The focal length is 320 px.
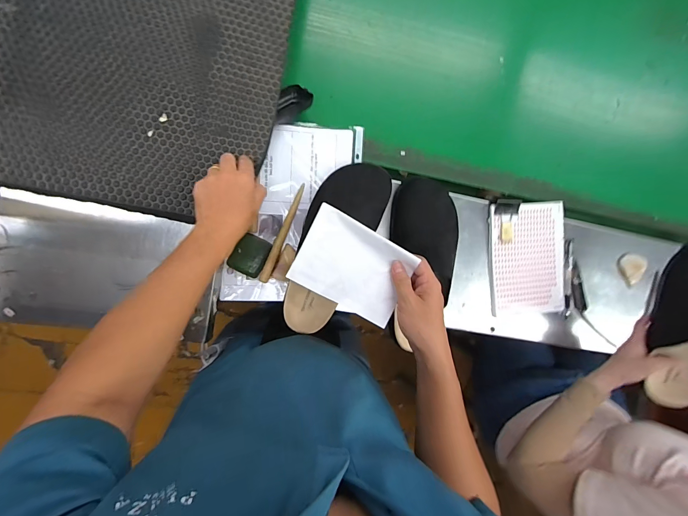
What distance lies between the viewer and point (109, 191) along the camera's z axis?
467mm

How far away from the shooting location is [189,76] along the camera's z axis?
0.48 m

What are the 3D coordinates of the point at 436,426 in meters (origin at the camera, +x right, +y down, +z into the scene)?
(0.109, 0.198, 0.381)

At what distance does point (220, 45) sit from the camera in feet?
1.58

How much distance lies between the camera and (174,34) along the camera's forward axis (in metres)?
0.47

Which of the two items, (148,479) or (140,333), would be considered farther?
(140,333)

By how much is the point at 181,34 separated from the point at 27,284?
42.3cm

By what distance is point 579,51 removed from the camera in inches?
32.27

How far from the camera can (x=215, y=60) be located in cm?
48.0

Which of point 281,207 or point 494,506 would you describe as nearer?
point 494,506

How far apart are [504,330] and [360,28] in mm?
635

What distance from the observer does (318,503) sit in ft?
0.64

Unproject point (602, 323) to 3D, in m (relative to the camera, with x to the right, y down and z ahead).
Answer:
(0.519, 0.132, 0.650)

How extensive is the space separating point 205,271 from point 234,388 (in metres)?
0.14

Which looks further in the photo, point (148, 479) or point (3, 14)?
point (3, 14)

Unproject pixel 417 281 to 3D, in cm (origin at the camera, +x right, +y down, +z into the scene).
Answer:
(9.5, 3.1, 41.6)

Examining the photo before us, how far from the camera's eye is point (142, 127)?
469 millimetres

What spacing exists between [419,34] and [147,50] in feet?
1.54

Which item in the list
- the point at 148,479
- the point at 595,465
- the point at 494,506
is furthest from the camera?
the point at 595,465

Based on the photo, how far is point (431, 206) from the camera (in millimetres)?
535

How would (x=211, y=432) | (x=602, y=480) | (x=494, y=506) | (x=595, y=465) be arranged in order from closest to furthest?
(x=211, y=432), (x=494, y=506), (x=602, y=480), (x=595, y=465)

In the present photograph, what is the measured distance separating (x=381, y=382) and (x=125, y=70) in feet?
2.50

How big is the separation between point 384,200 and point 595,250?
0.45 m
